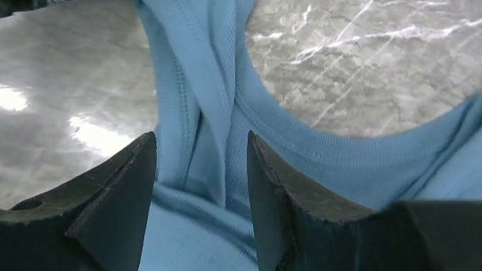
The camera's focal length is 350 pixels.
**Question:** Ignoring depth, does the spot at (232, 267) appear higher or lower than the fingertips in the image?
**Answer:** lower

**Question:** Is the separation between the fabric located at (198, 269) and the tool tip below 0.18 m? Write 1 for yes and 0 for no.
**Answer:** 1

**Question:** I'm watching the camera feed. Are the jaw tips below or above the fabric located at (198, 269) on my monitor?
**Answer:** above

